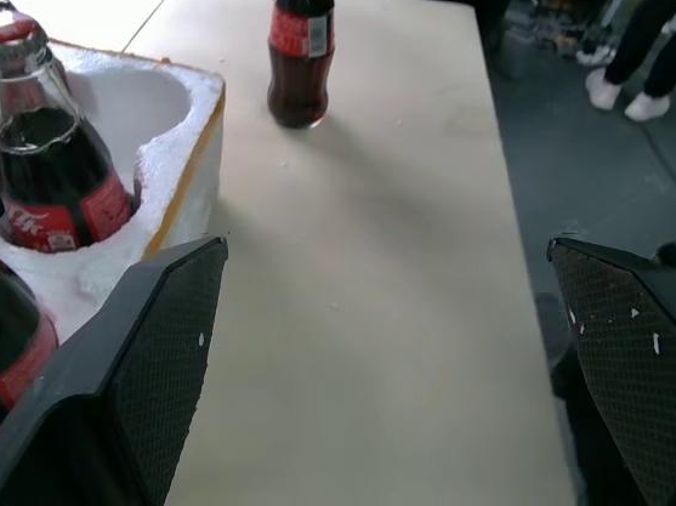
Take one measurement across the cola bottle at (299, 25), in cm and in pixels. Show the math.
True size: about 4.8 cm
Edges: (271, 25), (333, 26)
Apparent size = sqrt((333 - 271)^2 + (26 - 25)^2) = 62 px
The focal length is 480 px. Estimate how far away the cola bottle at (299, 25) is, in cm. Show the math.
Depth = focal length * true size / apparent size = 480 * 4.8 / 62 = 37.2 cm
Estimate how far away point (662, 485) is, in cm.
6.7
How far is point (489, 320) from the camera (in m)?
0.322
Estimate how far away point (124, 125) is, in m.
0.289
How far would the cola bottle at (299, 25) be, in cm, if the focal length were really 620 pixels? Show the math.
Depth = focal length * true size / apparent size = 620 * 4.8 / 62 = 48.0 cm
